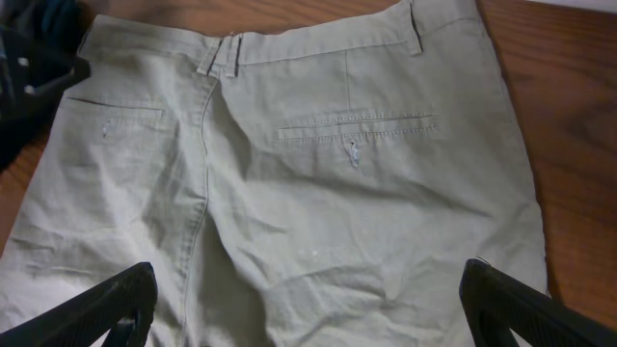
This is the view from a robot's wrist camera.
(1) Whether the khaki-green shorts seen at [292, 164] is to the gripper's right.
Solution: No
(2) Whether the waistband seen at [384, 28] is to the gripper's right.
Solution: Yes
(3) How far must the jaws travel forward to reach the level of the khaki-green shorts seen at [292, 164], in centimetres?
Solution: 19.1 cm.
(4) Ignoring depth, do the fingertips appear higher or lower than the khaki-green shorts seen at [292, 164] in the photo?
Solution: In the photo, the fingertips appear lower than the khaki-green shorts seen at [292, 164].
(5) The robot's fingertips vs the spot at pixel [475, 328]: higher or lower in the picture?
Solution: The robot's fingertips are higher in the picture.
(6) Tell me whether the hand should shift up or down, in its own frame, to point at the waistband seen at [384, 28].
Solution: It's up.
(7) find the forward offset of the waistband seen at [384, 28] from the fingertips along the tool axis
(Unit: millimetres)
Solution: 242 mm in the pointing direction.
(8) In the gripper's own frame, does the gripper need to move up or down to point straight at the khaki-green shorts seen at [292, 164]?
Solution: It's down.
